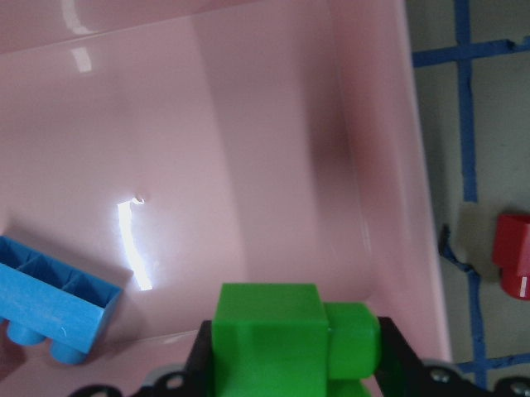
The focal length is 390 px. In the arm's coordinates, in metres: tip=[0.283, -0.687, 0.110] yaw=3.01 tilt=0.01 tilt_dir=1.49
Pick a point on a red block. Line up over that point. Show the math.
Red block: at (512, 236)
Where the gripper would land: (295, 336)
Gap right in the image ~ 0.153 m
Gap up in the image ~ 0.017 m
Image right, in the arm's axes = (cos(yaw), sin(yaw)) = (cos(3.01), sin(3.01)) = (-0.991, 0.131)
Image up, in the arm's axes = (-sin(yaw), cos(yaw)) = (-0.131, -0.991)
Move = gap right * image right + gap up * image up = 0.153 * (-0.991, 0.131) + 0.017 * (-0.131, -0.991) = (-0.154, 0.003) m
Target = tip + move = (0.283, -0.687) + (-0.154, 0.003) = (0.129, -0.684) m
Length of the move = sqrt((-0.154)**2 + 0.003**2) = 0.154 m
Lined up before the move (within 0.02 m)? 0.154 >= 0.02, so no
